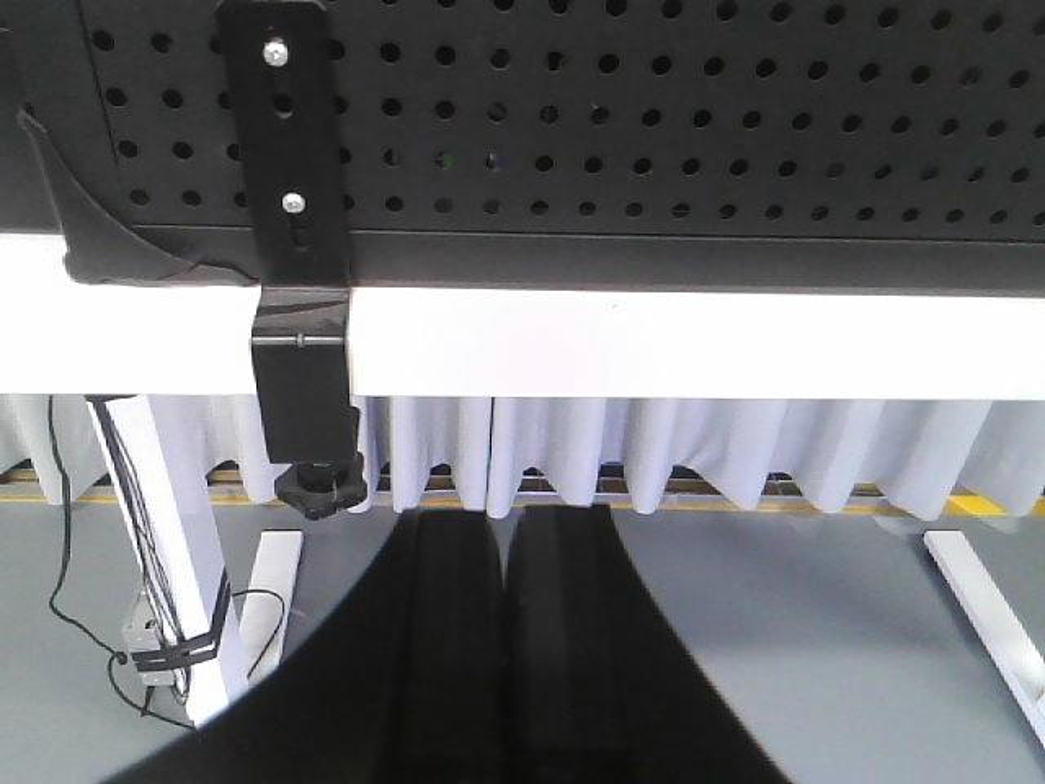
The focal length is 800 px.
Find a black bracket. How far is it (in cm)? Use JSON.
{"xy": [273, 41], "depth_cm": 22.4}
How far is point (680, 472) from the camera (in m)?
1.357
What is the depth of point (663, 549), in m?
1.299
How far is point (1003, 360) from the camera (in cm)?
28.2
